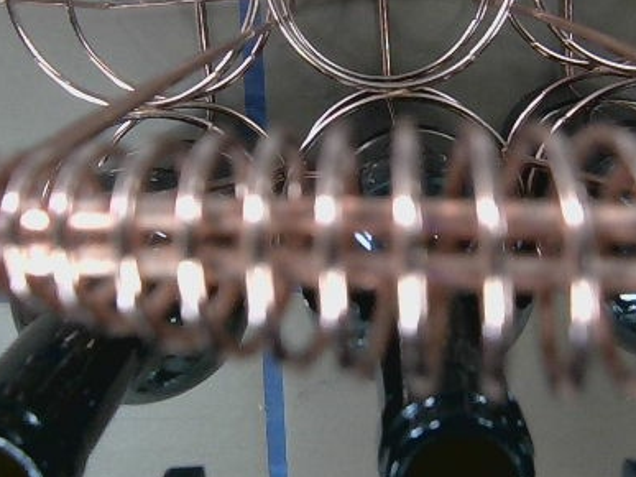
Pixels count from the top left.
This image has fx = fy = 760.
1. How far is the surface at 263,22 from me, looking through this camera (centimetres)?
35.8
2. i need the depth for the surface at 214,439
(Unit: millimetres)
413
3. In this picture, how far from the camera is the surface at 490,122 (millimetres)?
361
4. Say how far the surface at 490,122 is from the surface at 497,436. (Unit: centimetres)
25.6
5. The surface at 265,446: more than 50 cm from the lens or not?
No
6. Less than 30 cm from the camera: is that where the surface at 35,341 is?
Yes
